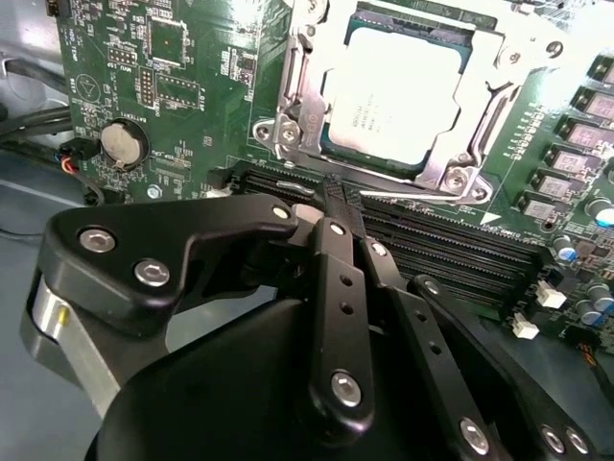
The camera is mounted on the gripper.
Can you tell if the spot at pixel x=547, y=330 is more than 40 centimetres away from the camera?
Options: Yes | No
No
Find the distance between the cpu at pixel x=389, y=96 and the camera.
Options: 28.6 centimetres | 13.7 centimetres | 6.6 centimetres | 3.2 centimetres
13.7 centimetres
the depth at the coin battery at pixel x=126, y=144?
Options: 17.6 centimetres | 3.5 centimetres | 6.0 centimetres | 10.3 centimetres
17.6 centimetres
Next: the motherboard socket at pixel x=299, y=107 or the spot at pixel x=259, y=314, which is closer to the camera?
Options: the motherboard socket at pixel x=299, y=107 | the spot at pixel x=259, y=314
the spot at pixel x=259, y=314
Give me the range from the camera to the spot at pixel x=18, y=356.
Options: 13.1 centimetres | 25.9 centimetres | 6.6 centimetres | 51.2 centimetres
13.1 centimetres
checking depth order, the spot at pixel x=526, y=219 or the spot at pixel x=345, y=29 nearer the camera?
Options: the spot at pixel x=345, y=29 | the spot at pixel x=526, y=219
the spot at pixel x=345, y=29
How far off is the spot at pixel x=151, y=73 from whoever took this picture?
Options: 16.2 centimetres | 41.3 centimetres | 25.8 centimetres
16.2 centimetres
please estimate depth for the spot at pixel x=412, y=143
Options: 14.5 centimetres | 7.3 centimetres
14.5 centimetres
